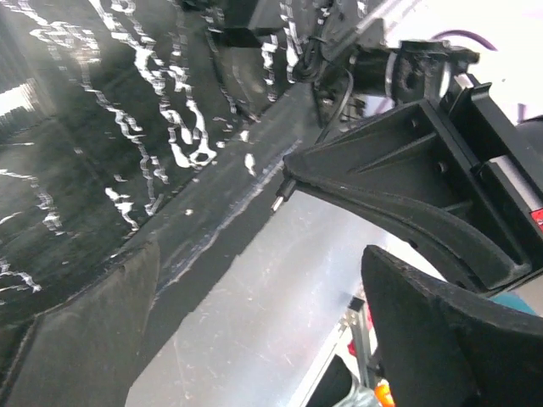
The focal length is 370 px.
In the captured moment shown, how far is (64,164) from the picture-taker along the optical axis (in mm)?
236

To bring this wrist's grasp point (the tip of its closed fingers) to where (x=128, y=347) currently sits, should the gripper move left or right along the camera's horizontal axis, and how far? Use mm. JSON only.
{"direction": "left", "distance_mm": 41}

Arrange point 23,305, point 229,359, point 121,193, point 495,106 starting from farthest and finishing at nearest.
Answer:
point 229,359 → point 121,193 → point 495,106 → point 23,305

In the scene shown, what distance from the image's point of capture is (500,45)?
0.639 metres

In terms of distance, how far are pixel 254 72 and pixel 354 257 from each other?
18.35 inches

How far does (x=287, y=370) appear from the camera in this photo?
1.979 ft

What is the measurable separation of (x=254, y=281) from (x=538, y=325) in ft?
1.306

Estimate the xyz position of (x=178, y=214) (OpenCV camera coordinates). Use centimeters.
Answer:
(-8.4, 1.0, 32.9)

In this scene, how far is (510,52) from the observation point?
0.634 m

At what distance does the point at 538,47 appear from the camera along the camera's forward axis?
1.990 ft

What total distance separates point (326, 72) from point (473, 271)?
34.9cm

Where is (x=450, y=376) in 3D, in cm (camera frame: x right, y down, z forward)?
(3.8, 3.7, 7.9)

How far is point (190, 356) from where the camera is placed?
0.392 m

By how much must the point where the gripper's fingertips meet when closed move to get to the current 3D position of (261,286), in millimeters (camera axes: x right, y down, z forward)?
(-7, 87, 322)

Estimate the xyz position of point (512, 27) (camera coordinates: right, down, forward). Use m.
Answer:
(0.399, -0.292, 0.613)

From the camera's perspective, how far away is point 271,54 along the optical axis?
373 millimetres

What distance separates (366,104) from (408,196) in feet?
1.306

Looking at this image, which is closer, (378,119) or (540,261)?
(540,261)

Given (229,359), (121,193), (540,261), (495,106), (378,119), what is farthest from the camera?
(229,359)

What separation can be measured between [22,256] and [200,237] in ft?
0.521

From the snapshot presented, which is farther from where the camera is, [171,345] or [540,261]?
[171,345]

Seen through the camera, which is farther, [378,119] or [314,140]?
[314,140]

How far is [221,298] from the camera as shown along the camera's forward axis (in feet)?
1.346

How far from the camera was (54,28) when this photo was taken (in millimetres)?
213

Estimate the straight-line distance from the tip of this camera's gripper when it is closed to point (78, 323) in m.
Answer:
0.077

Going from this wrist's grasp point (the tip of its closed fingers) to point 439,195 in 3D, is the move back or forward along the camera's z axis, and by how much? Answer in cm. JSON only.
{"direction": "forward", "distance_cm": 3.5}

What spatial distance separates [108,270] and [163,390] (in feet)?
1.046
